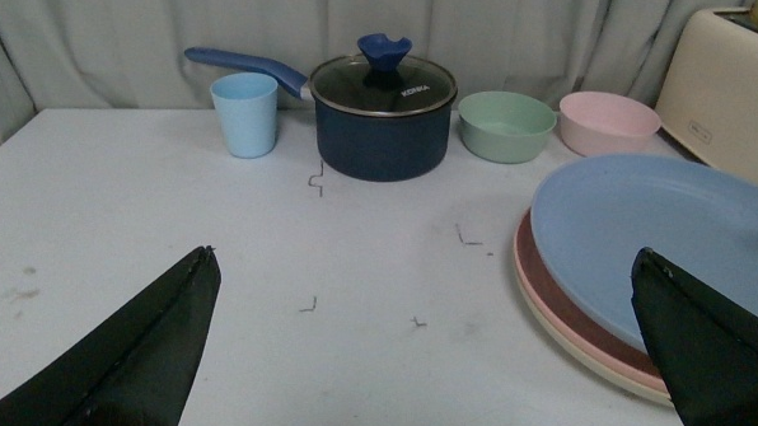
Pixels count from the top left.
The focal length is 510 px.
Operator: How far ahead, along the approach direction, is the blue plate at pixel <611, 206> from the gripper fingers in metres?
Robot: 0.312
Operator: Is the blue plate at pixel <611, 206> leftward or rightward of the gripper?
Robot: right
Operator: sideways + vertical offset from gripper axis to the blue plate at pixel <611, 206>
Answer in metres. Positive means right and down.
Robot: 0.224, 0.224
